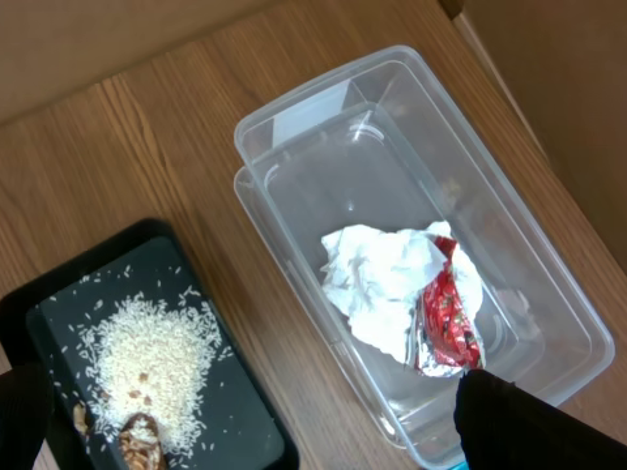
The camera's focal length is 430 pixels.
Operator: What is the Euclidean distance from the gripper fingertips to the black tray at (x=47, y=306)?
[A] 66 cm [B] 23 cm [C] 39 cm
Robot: [C] 39 cm
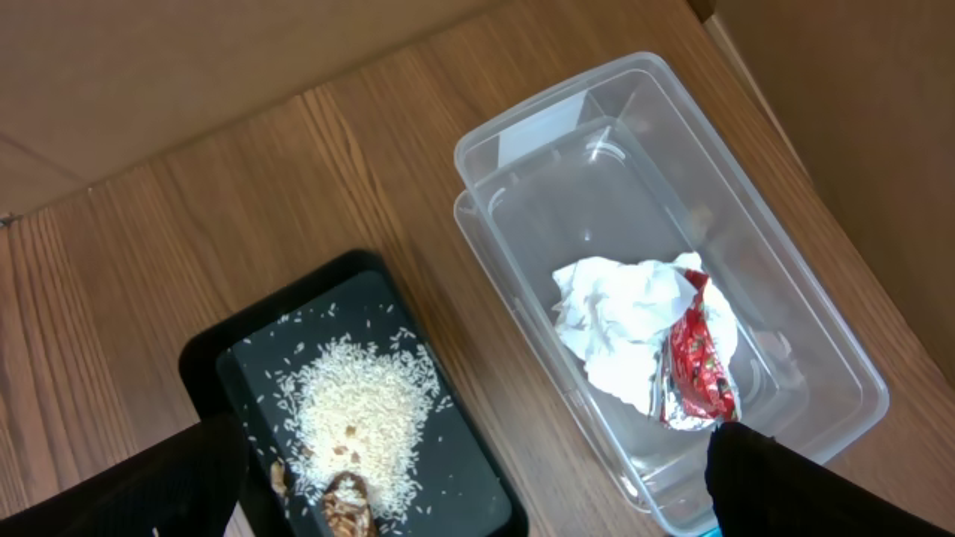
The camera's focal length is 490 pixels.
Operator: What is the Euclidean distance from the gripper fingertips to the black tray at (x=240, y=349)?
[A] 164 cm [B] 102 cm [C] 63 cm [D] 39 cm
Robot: [D] 39 cm
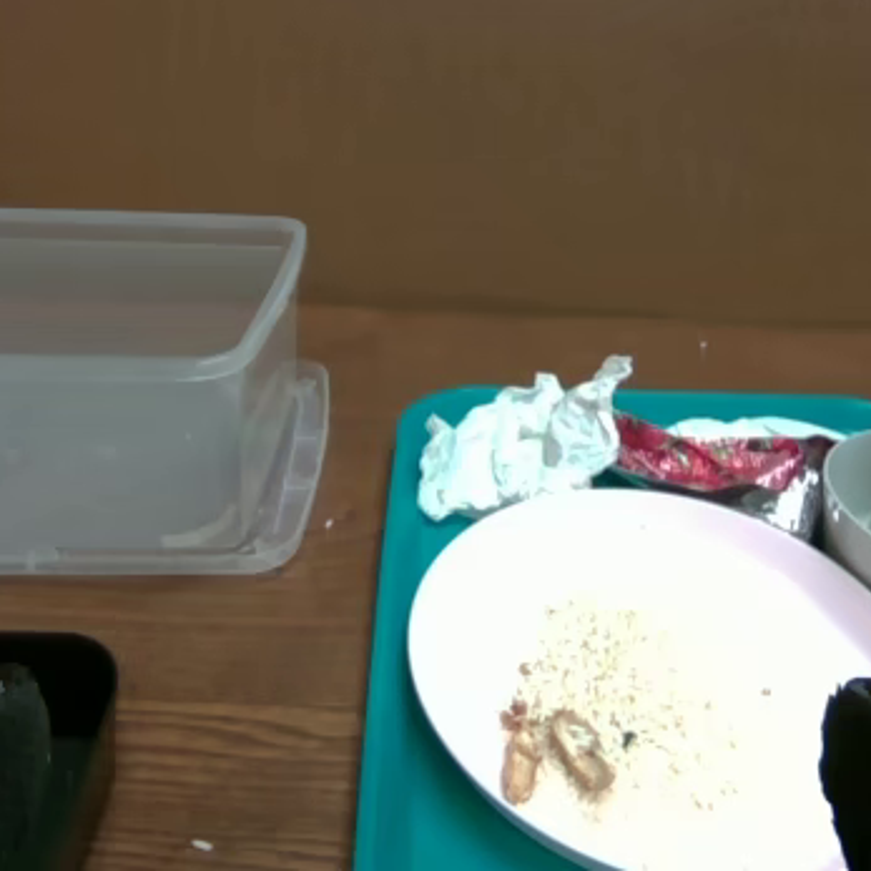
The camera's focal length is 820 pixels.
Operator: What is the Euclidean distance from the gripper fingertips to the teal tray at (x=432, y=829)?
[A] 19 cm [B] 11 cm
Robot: [A] 19 cm
